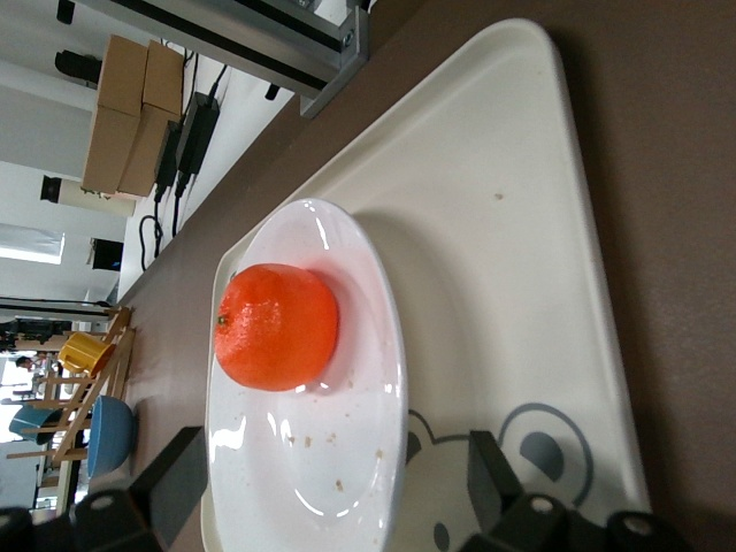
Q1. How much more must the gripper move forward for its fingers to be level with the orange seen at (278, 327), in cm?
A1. 6.7 cm in the pointing direction.

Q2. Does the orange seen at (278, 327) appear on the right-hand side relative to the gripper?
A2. No

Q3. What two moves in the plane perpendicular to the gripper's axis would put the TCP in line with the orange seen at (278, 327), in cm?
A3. Go 3.5 cm left and 2.7 cm up.

